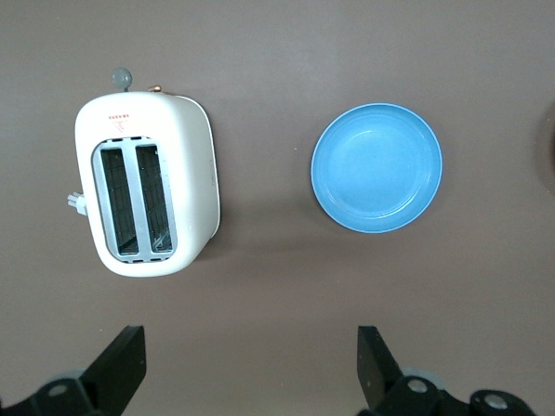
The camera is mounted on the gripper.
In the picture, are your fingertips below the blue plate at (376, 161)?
Yes.
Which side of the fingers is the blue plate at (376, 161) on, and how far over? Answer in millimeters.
Estimate: 167 mm to the right.
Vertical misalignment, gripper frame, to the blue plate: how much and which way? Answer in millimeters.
83 mm up.
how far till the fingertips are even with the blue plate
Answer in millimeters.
404 mm in the pointing direction.
